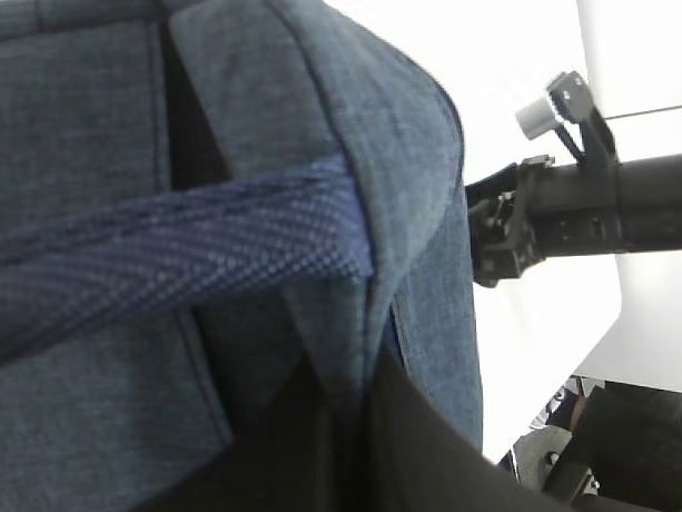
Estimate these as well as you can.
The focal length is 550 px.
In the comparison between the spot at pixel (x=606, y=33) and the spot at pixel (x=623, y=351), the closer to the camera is the spot at pixel (x=606, y=33).
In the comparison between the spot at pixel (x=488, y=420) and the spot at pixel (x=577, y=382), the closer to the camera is the spot at pixel (x=488, y=420).
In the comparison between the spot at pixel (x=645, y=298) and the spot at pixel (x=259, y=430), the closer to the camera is the spot at pixel (x=259, y=430).
